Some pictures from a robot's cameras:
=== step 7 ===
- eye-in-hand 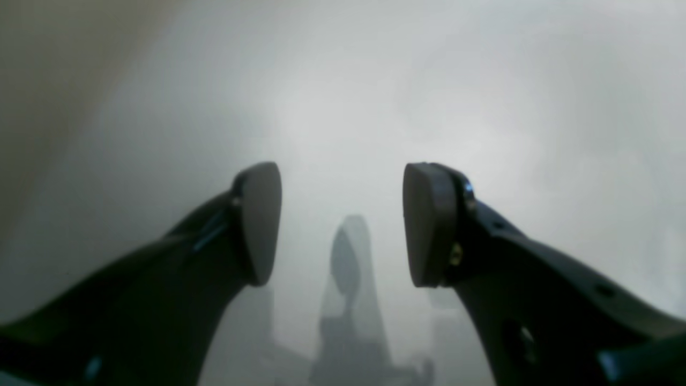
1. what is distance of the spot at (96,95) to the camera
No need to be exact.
191 millimeters
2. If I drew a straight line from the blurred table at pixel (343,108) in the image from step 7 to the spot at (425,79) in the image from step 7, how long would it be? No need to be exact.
51 millimeters
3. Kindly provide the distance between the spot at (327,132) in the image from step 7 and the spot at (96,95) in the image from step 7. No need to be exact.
159 millimeters
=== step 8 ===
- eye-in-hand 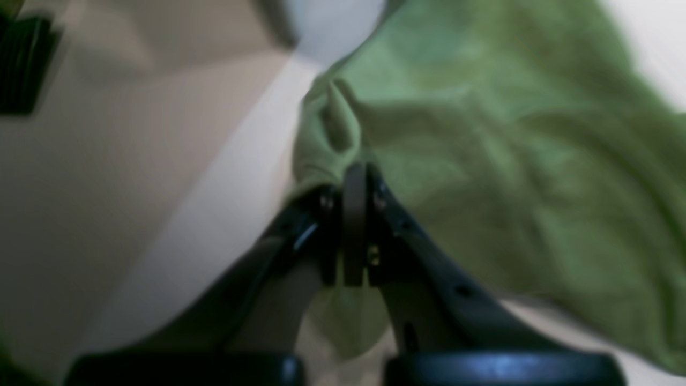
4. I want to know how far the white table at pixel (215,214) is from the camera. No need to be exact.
268 millimeters
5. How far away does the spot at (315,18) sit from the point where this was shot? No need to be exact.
299 millimeters
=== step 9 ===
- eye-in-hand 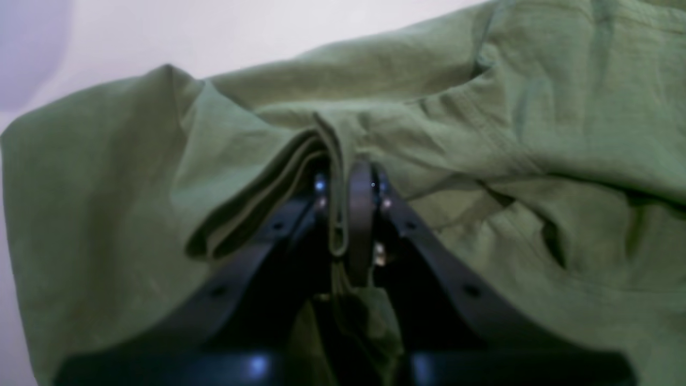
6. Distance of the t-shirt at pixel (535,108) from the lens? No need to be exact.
121 millimeters
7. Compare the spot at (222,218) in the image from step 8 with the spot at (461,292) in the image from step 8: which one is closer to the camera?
The spot at (461,292) in the image from step 8
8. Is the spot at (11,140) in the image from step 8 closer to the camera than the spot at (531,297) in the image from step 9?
No
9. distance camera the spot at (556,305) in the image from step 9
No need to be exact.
121 millimeters
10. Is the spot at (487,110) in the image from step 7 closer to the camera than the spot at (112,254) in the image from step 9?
No
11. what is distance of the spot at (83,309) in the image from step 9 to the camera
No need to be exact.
125 millimeters
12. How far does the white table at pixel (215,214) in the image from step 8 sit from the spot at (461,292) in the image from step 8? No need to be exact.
253 millimeters
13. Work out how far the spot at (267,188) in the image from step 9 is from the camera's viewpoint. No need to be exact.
120 millimeters
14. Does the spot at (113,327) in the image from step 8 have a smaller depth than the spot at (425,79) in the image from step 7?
No
